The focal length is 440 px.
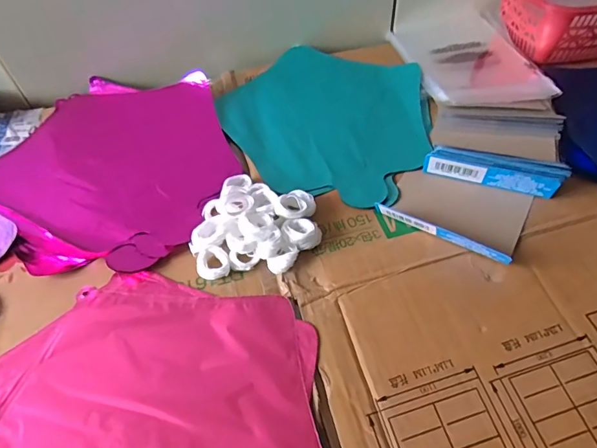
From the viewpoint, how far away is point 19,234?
1.298 ft

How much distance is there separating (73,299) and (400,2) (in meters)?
0.513

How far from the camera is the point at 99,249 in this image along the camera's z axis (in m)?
0.383

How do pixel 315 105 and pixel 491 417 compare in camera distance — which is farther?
pixel 315 105

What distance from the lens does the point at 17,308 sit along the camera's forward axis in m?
0.357

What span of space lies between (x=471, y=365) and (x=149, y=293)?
24.7 centimetres

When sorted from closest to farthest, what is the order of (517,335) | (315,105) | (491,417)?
(491,417), (517,335), (315,105)

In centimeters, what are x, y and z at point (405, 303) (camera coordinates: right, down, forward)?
(8.2, 6.1, 33.2)

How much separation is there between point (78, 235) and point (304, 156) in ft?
0.710

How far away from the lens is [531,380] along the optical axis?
0.969 feet

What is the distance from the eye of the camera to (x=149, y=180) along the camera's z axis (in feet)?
1.431

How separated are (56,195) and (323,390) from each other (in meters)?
0.308

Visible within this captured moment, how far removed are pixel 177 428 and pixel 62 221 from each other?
0.219 m

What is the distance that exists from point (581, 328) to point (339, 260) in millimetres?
187

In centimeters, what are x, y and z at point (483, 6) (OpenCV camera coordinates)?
(25.7, -30.2, 59.9)

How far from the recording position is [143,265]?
14.36 inches

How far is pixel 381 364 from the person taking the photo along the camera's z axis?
30.6 centimetres

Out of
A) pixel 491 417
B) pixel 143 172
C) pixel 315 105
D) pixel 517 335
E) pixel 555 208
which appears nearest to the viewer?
pixel 491 417

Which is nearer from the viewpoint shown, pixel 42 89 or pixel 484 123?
pixel 484 123

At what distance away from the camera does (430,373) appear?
302 mm

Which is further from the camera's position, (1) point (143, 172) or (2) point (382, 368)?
(1) point (143, 172)

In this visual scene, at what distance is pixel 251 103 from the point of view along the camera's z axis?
50.0 cm

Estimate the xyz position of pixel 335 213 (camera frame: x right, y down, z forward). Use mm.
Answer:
(33, -10, 392)
